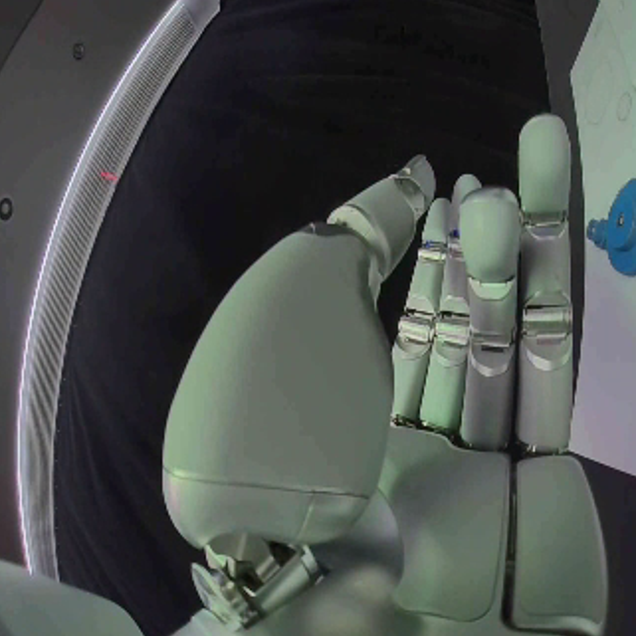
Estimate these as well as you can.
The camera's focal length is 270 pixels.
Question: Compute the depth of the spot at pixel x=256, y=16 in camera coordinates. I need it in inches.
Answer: 39.5 inches

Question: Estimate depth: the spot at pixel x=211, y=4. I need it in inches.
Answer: 46.3 inches

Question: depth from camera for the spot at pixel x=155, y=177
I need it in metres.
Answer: 1.073 metres

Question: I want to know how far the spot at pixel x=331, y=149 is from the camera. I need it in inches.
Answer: 28.7 inches

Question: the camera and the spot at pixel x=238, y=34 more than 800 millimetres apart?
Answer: Yes

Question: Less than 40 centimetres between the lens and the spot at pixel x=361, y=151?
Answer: No

